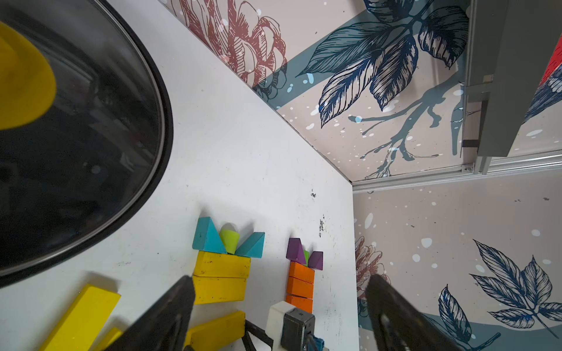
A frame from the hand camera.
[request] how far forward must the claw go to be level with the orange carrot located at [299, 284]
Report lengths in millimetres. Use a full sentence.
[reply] In the pointing direction, the distance still to close between the jaws and the orange carrot located at [299, 284] is 218 mm.
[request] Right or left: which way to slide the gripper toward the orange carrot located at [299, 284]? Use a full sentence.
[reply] From the hand's current position, the orange carrot located at [299, 284] is to the right.
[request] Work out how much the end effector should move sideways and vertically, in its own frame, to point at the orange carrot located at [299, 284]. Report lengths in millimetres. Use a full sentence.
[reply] The alignment correction needed for the orange carrot located at [299, 284] in the gripper's own frame is 44 mm to the right and 313 mm down.
